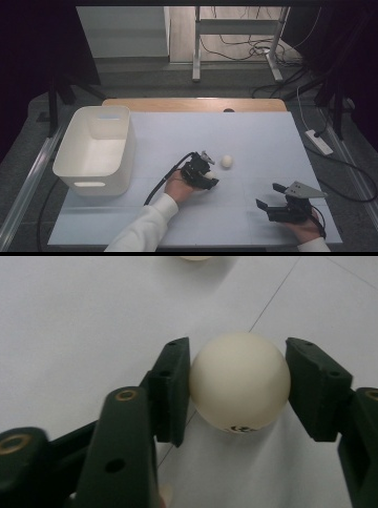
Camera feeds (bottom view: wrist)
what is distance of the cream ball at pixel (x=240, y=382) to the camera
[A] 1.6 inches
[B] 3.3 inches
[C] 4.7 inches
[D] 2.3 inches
B
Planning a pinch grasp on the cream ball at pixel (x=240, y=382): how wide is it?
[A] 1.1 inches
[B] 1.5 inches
B
